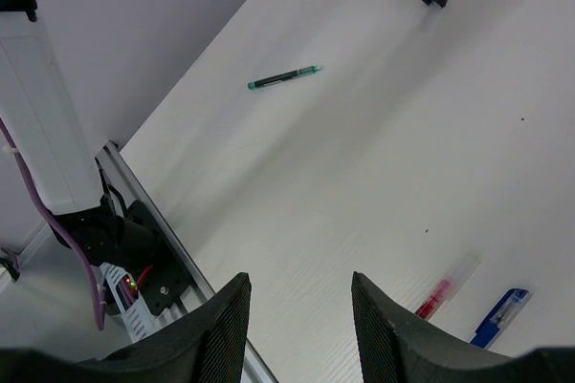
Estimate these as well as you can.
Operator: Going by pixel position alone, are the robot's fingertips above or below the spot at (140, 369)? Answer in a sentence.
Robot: In the frame, the robot's fingertips are above the spot at (140, 369).
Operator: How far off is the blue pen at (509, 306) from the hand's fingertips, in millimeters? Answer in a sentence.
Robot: The straight-line distance between the gripper tips and the blue pen at (509, 306) is 220 mm.
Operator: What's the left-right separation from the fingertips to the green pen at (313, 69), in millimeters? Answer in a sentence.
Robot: For the fingers to line up with the green pen at (313, 69), the hand should shift 17 mm right.
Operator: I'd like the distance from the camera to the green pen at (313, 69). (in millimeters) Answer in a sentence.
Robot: The estimated depth of the green pen at (313, 69) from the camera is 504 mm.
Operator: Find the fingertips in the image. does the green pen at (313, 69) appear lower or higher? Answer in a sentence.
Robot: The green pen at (313, 69) is higher in the image.
